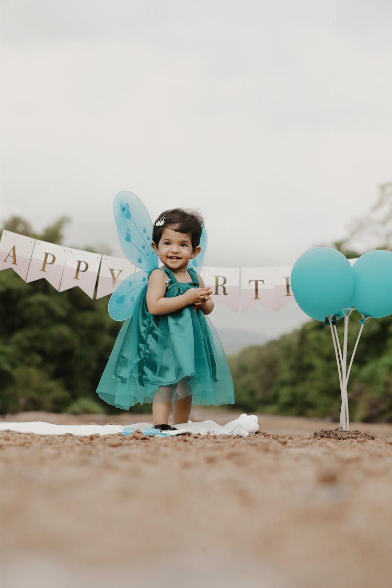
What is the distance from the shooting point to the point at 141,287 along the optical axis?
3.56 m

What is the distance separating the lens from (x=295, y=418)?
11.7 m

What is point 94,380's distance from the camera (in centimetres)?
1192

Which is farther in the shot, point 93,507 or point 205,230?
point 205,230

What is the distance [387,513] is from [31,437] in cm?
236

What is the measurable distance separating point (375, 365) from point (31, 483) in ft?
31.5

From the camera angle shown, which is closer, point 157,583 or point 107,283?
point 157,583

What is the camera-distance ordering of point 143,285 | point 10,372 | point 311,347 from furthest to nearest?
point 311,347 → point 10,372 → point 143,285

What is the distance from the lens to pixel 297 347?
13023 mm

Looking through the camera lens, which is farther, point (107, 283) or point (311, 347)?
point (311, 347)

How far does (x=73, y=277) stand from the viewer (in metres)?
4.42

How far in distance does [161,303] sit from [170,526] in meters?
2.16

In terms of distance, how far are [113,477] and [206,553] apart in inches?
18.2

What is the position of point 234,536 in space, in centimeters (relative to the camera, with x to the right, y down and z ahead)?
(7, 42, 91)

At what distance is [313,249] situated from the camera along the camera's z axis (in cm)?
331

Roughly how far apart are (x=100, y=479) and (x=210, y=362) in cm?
208

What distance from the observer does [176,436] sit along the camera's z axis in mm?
2791

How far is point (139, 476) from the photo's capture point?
1284 millimetres

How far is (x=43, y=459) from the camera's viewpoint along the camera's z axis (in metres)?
1.62

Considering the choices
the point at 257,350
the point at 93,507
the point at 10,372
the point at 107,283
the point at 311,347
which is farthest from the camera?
the point at 257,350

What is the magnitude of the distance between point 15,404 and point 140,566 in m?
10.3

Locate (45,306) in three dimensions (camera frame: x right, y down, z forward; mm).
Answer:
(-3250, 270, 11203)

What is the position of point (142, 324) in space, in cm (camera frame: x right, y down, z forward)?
(-33, 19, 320)
